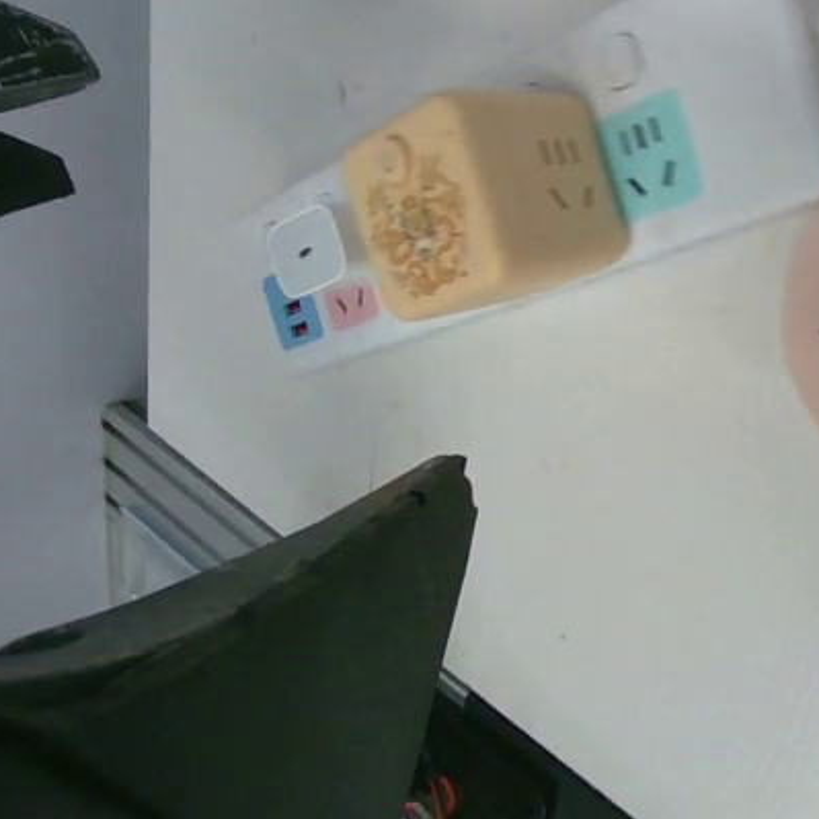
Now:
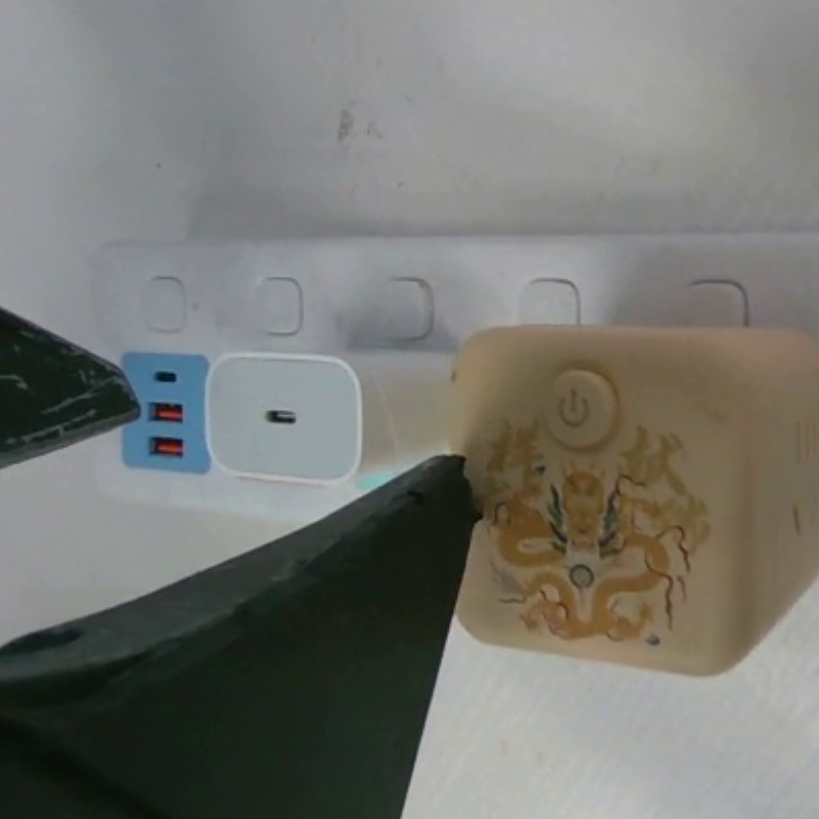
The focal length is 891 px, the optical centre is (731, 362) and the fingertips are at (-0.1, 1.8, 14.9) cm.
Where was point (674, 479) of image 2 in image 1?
[442, 177]
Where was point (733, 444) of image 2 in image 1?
[459, 144]
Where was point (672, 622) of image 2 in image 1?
[467, 259]
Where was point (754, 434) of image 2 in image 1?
[476, 138]
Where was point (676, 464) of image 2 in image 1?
[440, 168]
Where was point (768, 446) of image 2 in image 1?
[496, 146]
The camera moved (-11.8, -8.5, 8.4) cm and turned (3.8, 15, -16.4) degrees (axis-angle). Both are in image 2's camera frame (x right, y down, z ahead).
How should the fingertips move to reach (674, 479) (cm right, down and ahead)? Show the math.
Match in image 1: (442, 177)
Lens distortion: small
With the camera's turn undone = (442, 177) rotated by (-3.8, -15, 16.4) degrees = (230, 102)
Disparity in x = 230 - 674 = -444 px
Pixels from centre = 230 - 731 = -501 px
Depth = (focal length · move right - pixels from centre · move ahead) / disparity = (891 · (-11.8) - (-501) · 8.4) / (-444) = (-10513.8 - (-4208.4)) / (-444) = -6305.4 / (-444) = 14.2 cm
Right of the camera = (x - centre x) · depth / focal length = (674 - 731) · 14.2 / 891 = -0.9 cm
Down from the camera = (y - centre y) · depth / focal length = (479 - 362) · 14.2 / 891 = 1.9 cm
Offset = (right, down, depth) - fingertips = (-0.9, 1.9, 14.2) - (-0.1, 1.8, 14.9) = (-0.8, 0.1, -0.7) cm
Between the fingers? yes
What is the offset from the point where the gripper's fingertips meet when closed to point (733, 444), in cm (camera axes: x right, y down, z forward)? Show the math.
Match in image 1: (459, 144)
Lens distortion: small
With the camera's turn undone = (459, 144) rotated by (-3.8, -15, 16.4) degrees = (262, 75)
Disparity in x = 262 - 733 = -471 px
Pixels from centre = 262 - 731 = -469 px
Depth = (focal length · move right - pixels from centre · move ahead) / disparity = (891 · (-11.8) - (-469) · 8.4) / (-471) = (-10513.8 - (-3939.6)) / (-471) = -6574.2 / (-471) = 14.0 cm
Right of the camera = (x - centre x) · depth / focal length = (733 - 731) · 14.0 / 891 = 0.0 cm
Down from the camera = (y - centre y) · depth / focal length = (444 - 362) · 14.0 / 891 = 1.3 cm
Offset = (right, down, depth) - fingertips = (0.0, 1.3, 14.0) - (-0.1, 1.8, 14.9) = (0.1, -0.5, -0.9) cm
Between the fingers? maybe
